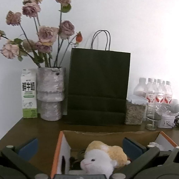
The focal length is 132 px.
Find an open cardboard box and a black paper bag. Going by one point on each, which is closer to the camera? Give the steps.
Open cardboard box: at (109, 134), depth ≈ 38.0 cm
Black paper bag: at (98, 88), depth ≈ 54.8 cm
Comparison: 38.0 < 54.8
Closer to the camera: open cardboard box
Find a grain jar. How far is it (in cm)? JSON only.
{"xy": [135, 111], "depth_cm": 57.4}
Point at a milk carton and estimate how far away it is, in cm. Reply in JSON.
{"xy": [29, 97], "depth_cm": 58.4}
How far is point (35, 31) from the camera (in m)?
0.580
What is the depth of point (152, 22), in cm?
53.8
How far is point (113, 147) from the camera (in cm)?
29.6
